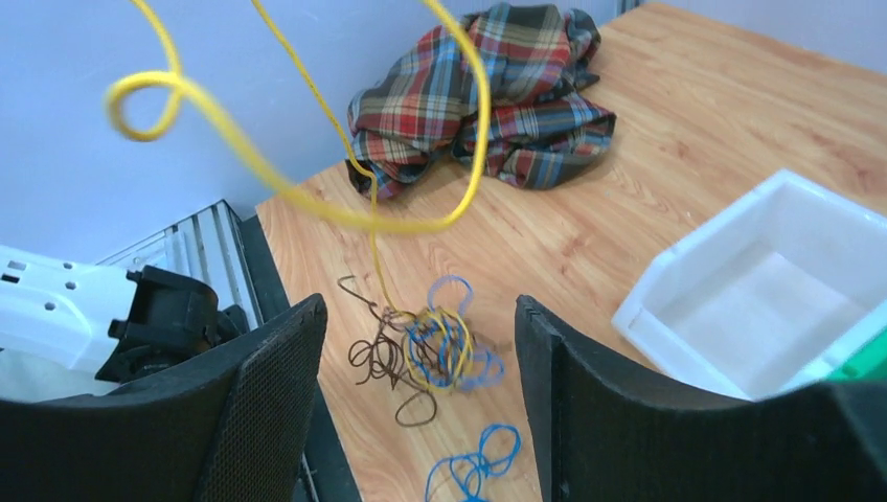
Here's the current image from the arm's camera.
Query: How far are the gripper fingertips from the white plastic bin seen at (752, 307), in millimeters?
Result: 350mm away.
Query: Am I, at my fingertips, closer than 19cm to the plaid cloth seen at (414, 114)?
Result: No.
